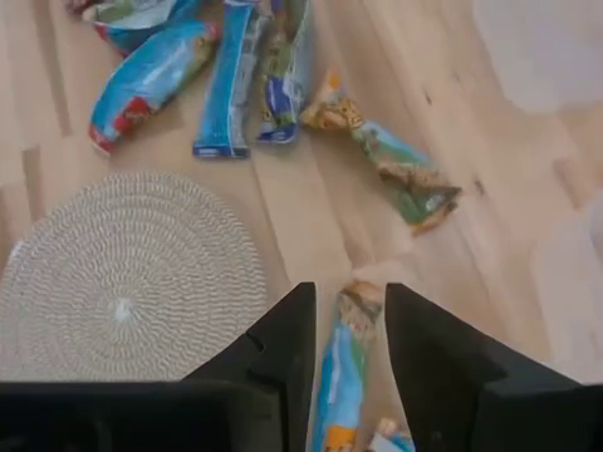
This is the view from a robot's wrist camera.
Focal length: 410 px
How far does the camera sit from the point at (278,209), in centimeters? 29.6 cm
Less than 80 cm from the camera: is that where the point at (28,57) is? Yes
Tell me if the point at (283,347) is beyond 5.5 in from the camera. No
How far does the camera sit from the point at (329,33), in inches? 12.8 in
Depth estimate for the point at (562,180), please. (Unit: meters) 0.276 m
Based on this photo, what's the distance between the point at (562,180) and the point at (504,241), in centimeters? 6.1 cm
